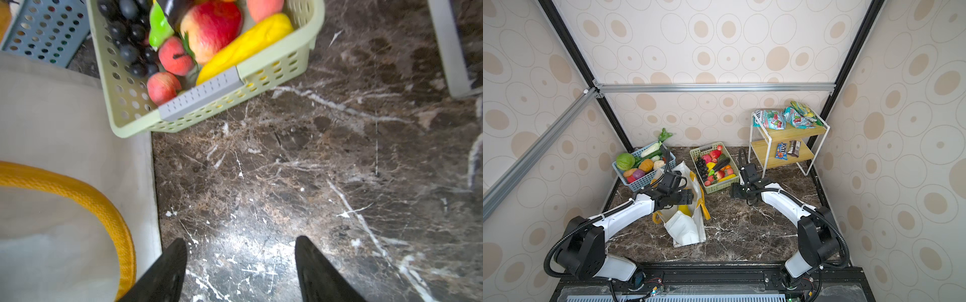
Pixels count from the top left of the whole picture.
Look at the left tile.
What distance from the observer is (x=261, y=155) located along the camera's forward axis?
20.4 cm

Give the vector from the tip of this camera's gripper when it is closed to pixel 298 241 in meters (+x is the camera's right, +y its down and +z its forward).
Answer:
(0.032, -0.004, -0.003)

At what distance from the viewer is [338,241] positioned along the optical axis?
0.175 metres

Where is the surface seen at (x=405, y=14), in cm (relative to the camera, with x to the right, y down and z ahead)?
(15.3, -11.8, 15.8)

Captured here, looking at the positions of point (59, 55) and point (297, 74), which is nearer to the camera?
point (297, 74)

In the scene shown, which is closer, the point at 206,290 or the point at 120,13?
the point at 120,13

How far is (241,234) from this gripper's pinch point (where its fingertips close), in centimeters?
12.8

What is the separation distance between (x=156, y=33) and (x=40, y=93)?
13.6cm

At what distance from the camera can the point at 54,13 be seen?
0.275 metres

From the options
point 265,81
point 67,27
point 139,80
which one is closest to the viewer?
point 265,81

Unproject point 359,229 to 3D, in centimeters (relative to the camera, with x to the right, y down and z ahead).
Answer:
(11.8, 7.5, 16.9)

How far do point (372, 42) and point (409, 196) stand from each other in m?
0.142

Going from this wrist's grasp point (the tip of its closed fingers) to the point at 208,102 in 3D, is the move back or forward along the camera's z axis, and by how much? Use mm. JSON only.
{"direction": "forward", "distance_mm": 51}

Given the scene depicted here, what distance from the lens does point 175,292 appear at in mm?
80

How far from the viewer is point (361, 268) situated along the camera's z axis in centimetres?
16.8

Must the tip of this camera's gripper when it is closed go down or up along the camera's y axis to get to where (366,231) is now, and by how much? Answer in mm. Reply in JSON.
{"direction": "down", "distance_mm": 25}

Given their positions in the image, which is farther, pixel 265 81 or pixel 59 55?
pixel 59 55

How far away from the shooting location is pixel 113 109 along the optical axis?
0.178 metres

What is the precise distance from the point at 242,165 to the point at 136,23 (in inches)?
7.69

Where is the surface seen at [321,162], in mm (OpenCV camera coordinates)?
(86, 13, 181)

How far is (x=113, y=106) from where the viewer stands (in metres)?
0.179

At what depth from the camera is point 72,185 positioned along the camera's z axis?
145mm

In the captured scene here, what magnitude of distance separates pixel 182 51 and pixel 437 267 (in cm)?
32.3

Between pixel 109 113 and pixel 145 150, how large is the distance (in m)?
0.091

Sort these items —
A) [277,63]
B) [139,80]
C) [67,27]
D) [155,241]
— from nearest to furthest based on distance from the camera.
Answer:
[277,63], [139,80], [155,241], [67,27]

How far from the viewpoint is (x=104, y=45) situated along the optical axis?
0.191m

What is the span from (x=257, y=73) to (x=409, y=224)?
0.189m
